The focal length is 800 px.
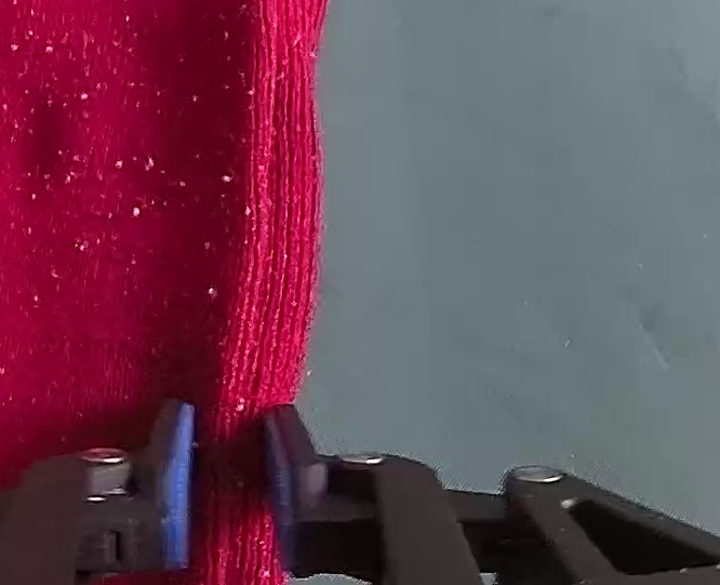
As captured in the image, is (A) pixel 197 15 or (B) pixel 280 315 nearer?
(B) pixel 280 315

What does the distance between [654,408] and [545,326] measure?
2.9cm

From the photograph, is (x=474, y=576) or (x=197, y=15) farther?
(x=197, y=15)

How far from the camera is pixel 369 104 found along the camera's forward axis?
0.200 metres

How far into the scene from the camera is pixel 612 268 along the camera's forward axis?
167 mm

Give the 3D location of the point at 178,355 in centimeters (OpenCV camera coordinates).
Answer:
(-3.3, 1.2, 14.5)

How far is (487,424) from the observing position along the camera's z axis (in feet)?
0.514

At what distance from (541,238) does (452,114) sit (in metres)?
0.041

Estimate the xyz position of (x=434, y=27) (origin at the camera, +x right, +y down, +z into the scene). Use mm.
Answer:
(21, -71, 209)

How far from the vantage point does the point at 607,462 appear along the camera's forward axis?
0.489 ft

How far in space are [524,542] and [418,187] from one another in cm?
11.4

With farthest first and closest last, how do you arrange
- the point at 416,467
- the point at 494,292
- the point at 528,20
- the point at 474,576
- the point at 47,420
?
the point at 528,20, the point at 494,292, the point at 47,420, the point at 416,467, the point at 474,576

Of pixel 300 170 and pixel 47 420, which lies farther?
pixel 300 170

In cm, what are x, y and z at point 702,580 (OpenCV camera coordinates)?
(3.4, 2.8, 7.0)

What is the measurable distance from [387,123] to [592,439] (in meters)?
0.092

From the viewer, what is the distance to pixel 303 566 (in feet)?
0.317

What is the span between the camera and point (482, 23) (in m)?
0.207

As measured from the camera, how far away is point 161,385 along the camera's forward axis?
14.0 cm

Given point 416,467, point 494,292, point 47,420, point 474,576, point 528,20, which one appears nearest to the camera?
point 474,576

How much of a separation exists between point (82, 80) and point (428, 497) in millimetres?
148

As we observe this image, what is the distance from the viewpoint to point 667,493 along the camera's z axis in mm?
144

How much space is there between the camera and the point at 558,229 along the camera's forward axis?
17.4cm

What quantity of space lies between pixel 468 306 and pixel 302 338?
0.118ft
